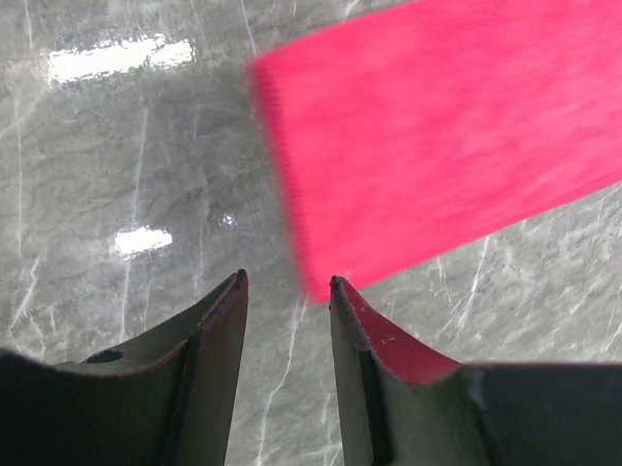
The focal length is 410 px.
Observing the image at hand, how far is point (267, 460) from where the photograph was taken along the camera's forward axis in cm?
29.3

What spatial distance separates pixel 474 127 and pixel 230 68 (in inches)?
5.91

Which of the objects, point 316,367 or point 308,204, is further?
point 316,367

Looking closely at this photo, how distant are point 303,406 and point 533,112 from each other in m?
0.250

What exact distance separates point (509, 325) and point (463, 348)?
4.4 centimetres

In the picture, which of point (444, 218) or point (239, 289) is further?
point (444, 218)

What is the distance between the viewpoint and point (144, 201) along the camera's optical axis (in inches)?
8.28

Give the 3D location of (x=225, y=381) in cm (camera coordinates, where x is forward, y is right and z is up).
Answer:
(11.3, -2.4, -4.1)

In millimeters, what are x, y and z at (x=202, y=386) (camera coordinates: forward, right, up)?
(87, -23, -33)

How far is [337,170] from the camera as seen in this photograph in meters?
0.234

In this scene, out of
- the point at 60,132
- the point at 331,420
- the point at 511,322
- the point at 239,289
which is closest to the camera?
the point at 239,289

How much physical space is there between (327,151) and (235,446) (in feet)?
0.688

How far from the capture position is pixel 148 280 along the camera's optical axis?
0.224 metres

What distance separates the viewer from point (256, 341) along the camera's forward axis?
25.8cm

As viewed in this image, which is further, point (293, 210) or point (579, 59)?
point (579, 59)

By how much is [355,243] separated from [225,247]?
0.079 meters

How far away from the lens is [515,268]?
31.0cm

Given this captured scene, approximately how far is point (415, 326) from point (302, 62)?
0.643 ft

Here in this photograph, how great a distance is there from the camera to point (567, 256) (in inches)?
12.78

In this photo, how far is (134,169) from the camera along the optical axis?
20.4cm

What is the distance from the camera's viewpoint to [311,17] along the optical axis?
0.682 feet

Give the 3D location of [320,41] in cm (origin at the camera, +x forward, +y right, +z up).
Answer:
(21.0, 0.5, 9.9)

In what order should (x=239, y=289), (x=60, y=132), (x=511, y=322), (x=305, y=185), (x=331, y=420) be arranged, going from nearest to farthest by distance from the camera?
(x=239, y=289) → (x=60, y=132) → (x=305, y=185) → (x=331, y=420) → (x=511, y=322)
